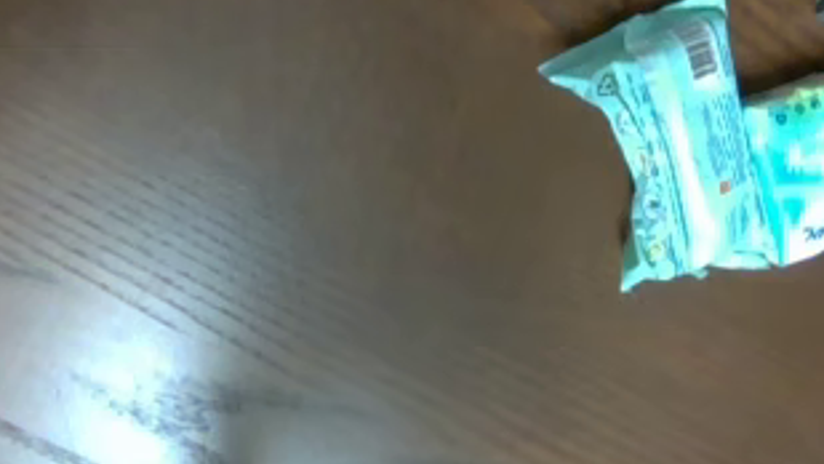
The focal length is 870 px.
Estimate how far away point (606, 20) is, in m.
0.37
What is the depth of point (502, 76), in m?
0.37
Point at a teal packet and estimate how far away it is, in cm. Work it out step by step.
Pixel: (649, 70)
Edges: (630, 19), (677, 276)
Apparent size = √((677 − 630)² + (276 − 19)²) = 261 px
Actual size ≈ 10.8 cm
Distance from the camera = focal length × actual size / apparent size = 870 × 10.8 / 261 = 36.0 cm
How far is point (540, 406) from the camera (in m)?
0.40
